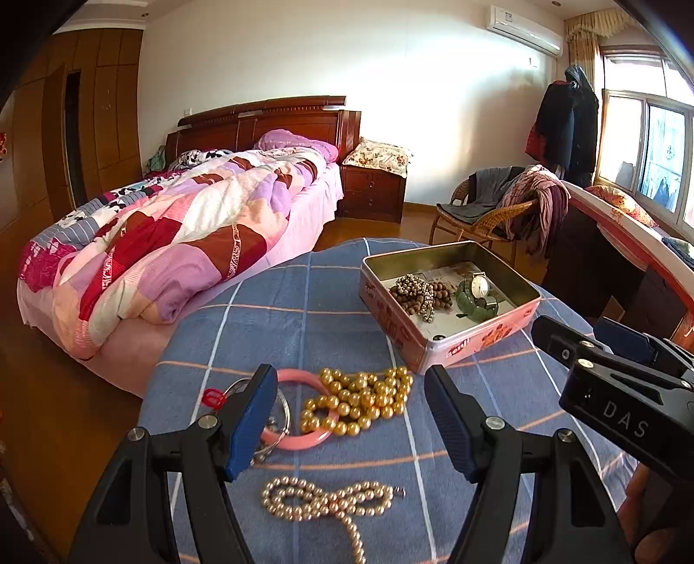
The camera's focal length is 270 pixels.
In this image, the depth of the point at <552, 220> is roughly 92.1 centimetres.
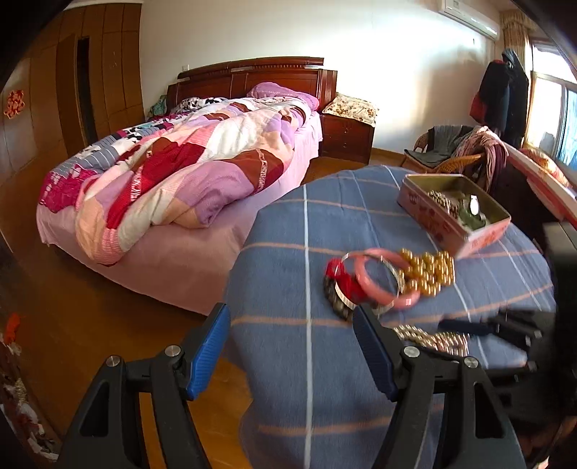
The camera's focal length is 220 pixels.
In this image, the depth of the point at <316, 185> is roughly 34.3 centimetres.
